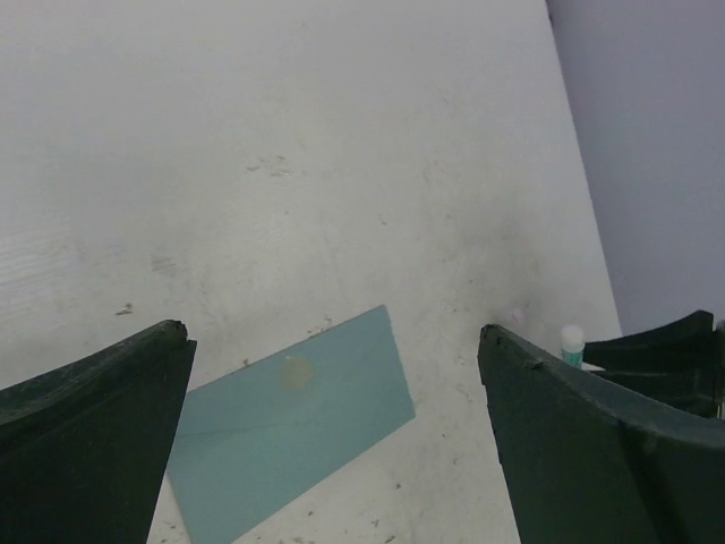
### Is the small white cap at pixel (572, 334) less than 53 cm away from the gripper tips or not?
Yes

